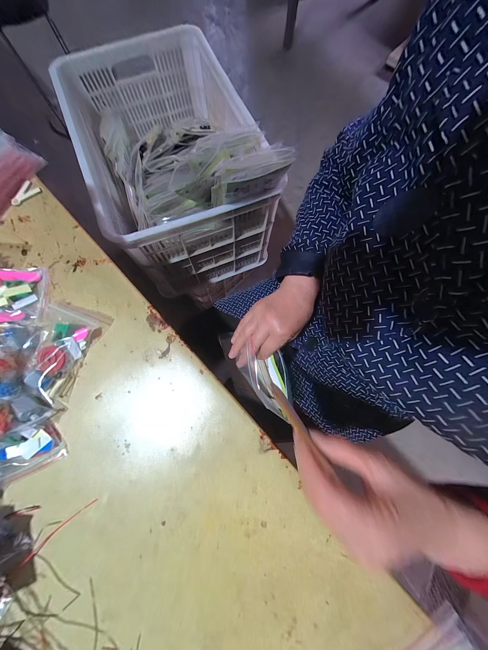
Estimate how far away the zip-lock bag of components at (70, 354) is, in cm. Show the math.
Endpoints: (84, 308), (35, 396)
Physical size ≈ 13.0 cm
Size in the image = √((84 − 35)² + (396 − 308)²) = 101 px
Focal length ≈ 210 px
Depth = focal length × physical size / size in the image = 210 × 13.0 / 101 = 27.0 cm
